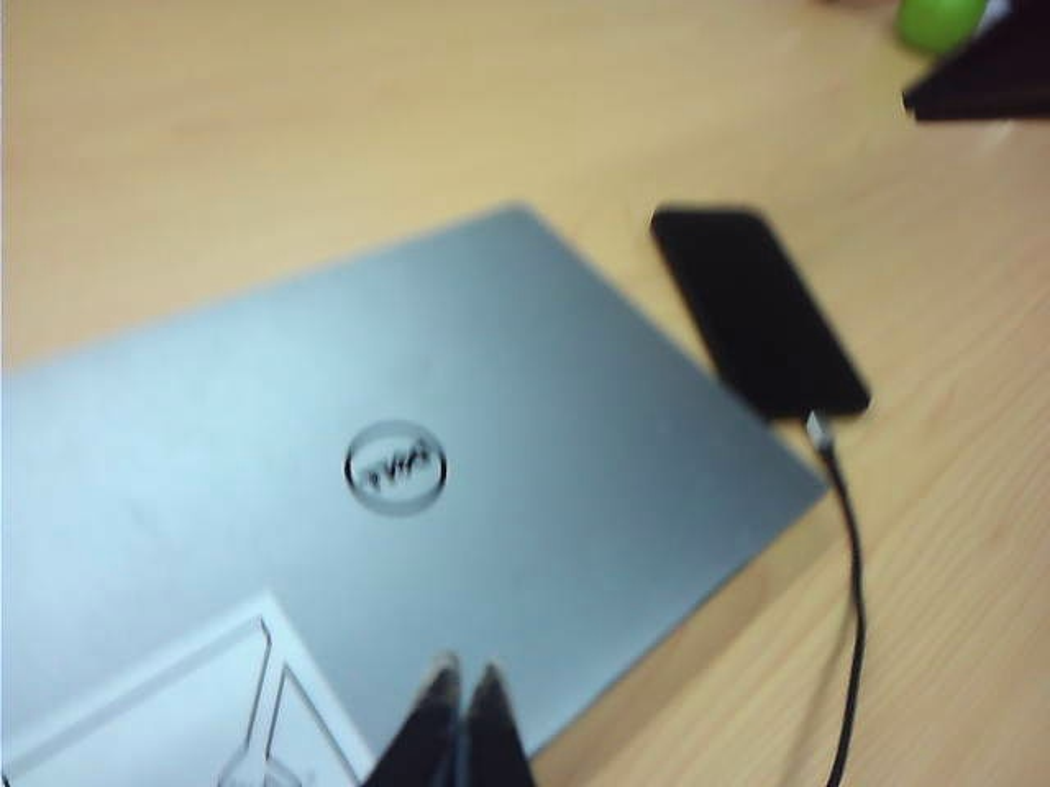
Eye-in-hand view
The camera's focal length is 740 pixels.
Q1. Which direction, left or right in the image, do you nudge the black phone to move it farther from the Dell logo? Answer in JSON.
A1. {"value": "right"}

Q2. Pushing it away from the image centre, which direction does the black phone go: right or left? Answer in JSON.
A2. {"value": "right"}

